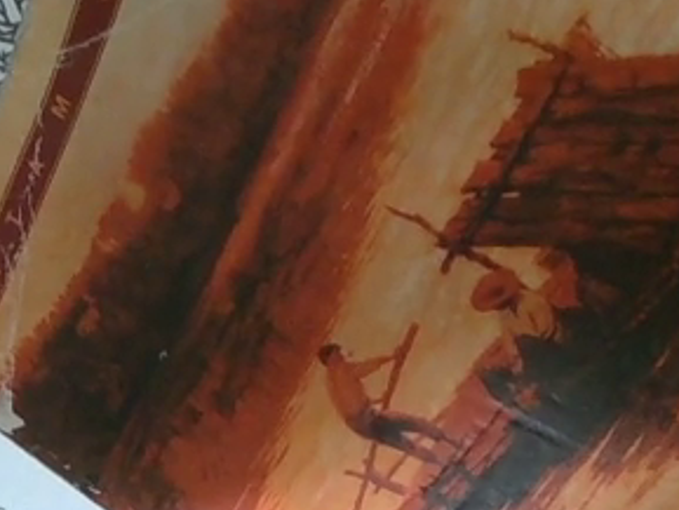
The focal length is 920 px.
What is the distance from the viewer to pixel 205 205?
0.323ft

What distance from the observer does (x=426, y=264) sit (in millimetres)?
92

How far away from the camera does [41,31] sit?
101mm

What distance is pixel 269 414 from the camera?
10.0 cm

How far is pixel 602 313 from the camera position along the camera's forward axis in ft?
0.284

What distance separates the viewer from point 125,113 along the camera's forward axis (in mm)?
100

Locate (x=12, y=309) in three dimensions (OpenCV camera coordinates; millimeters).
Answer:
(-38, 6, 108)

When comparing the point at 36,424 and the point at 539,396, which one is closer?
the point at 539,396

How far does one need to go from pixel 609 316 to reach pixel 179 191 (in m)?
0.046

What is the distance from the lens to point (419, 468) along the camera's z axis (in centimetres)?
9.5

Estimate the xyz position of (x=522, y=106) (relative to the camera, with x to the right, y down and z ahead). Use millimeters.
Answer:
(17, -14, 86)

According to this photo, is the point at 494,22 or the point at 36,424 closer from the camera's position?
the point at 494,22

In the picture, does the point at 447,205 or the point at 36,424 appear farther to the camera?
the point at 36,424

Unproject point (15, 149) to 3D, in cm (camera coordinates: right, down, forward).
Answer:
(-3.5, -1.1, 10.4)

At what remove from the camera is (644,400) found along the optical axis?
0.086 meters

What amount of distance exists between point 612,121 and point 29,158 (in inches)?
2.45

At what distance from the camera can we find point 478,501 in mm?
93

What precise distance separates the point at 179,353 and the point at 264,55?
0.109 ft

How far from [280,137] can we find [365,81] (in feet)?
0.034

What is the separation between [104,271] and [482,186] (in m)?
0.043

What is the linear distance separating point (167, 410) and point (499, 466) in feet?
0.124
